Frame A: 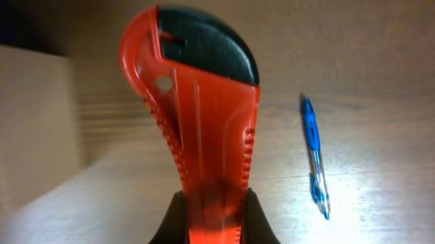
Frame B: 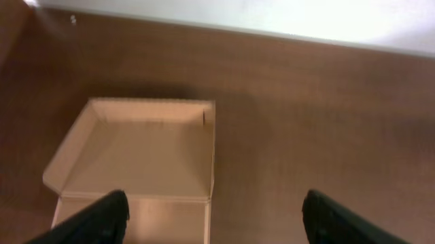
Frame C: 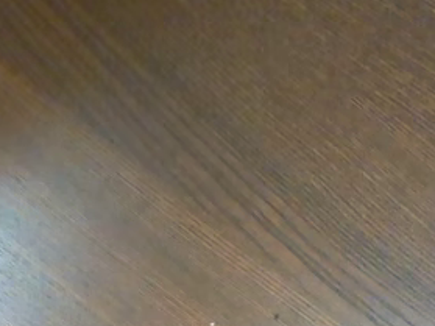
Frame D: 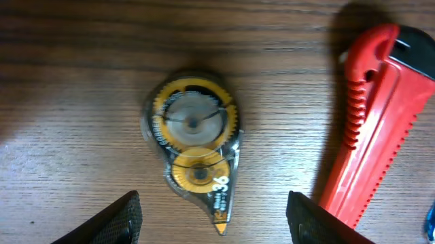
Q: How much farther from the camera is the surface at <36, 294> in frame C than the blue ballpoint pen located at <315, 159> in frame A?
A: 73 millimetres
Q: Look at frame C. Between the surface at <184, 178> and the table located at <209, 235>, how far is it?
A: 35 millimetres
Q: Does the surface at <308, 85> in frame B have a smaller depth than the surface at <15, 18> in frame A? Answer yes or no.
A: no
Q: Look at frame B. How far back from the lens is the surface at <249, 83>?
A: 443 millimetres
